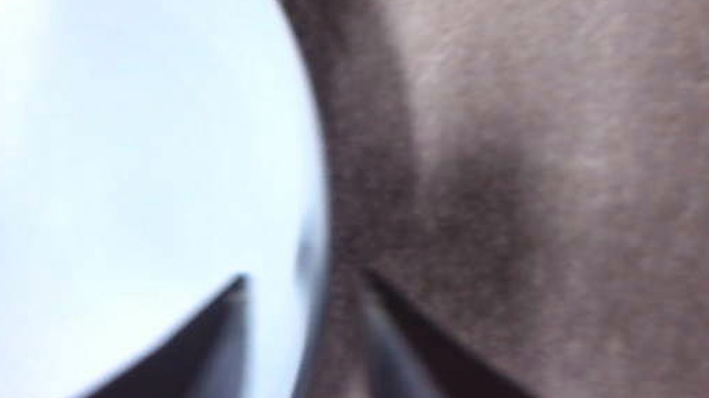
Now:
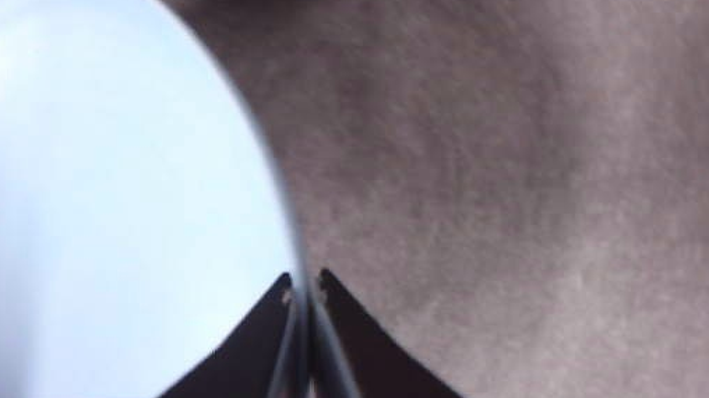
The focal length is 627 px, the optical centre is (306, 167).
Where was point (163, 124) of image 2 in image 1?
out of view
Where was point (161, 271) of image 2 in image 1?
out of view
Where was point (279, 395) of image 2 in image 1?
on the gripper
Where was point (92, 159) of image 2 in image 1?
out of view
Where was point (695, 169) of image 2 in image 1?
[525, 155]
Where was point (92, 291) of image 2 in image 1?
out of view
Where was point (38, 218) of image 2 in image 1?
out of view
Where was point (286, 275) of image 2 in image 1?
on the gripper
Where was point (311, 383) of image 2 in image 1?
on the gripper
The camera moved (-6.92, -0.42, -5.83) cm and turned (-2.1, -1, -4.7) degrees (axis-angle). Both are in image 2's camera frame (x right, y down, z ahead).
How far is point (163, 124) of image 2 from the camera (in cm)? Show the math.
Match in image 1: out of view, so can't triangulate
Estimated depth ≈ 17.8 cm
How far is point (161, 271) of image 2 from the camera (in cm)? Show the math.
Match in image 1: out of view, so can't triangulate
Estimated depth ≈ 18.2 cm
